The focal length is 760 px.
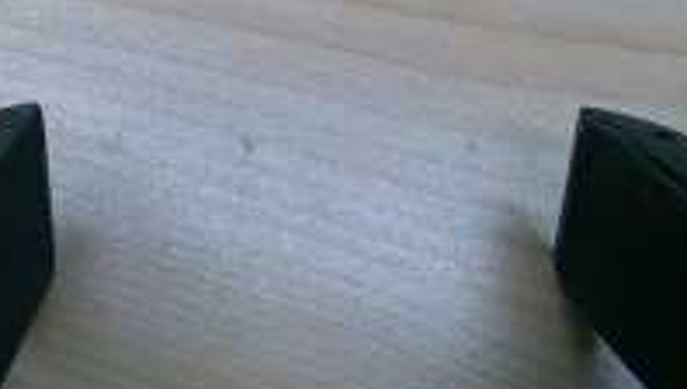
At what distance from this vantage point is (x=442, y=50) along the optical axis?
122 mm

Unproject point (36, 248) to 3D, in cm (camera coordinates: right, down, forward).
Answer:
(-3.6, 0.6, 8.5)

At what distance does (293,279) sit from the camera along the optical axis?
0.103 m

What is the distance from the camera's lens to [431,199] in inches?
4.37

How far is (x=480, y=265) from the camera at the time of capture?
0.108 m

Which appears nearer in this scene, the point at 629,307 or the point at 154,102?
the point at 629,307

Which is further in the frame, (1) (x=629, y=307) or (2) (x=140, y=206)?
(2) (x=140, y=206)

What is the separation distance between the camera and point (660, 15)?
0.130 metres

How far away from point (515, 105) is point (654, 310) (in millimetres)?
46

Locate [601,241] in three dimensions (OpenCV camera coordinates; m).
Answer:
(0.028, 0.005, 0.088)

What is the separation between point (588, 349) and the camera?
10.5cm

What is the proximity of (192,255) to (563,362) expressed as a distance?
5.0 centimetres

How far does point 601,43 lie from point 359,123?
0.141 ft

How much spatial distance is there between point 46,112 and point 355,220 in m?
0.049

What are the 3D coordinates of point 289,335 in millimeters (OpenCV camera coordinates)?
(-7, 18, 100)

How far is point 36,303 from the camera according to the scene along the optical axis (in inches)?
3.59

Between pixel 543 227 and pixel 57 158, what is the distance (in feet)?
0.231

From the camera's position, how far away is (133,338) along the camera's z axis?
9.8 centimetres

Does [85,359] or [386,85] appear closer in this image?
[85,359]

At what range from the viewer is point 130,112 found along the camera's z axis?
110mm

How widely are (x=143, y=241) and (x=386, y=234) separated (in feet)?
0.111
